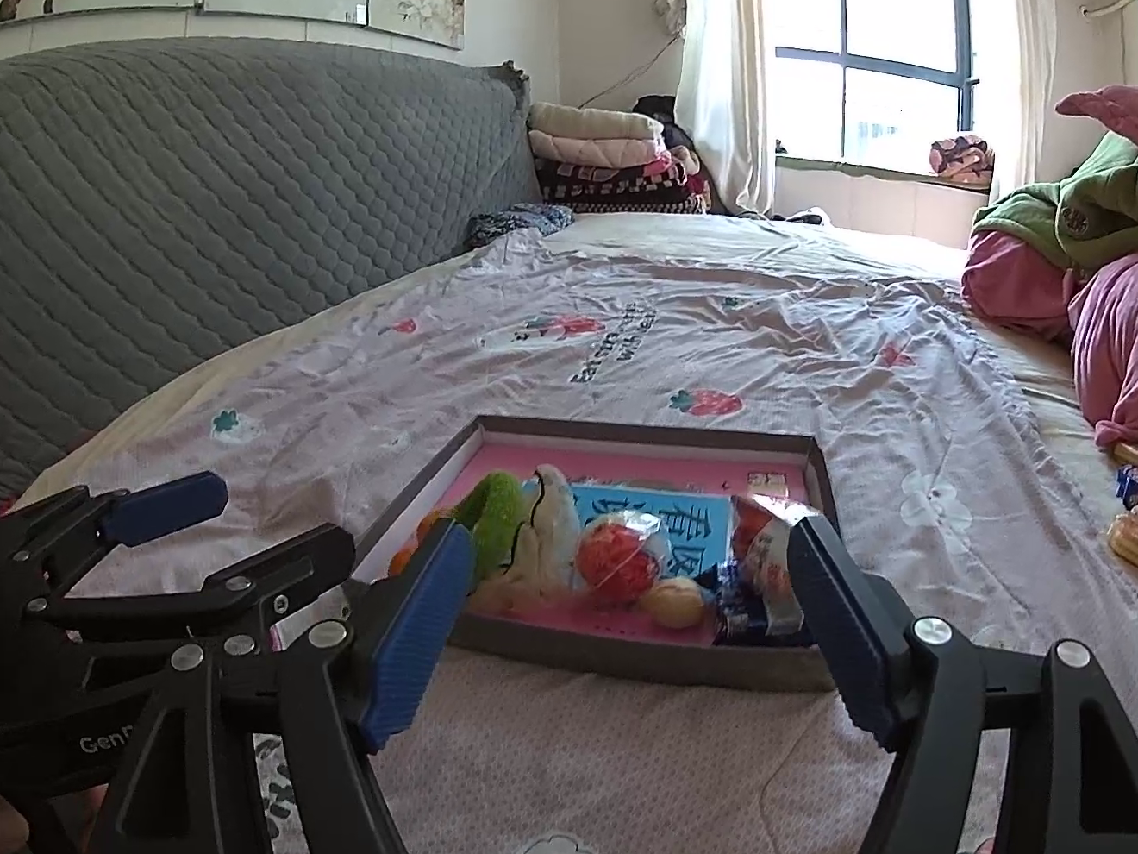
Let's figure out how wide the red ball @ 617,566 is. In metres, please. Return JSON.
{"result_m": 0.040}
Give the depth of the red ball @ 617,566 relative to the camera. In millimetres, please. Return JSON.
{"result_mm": 274}
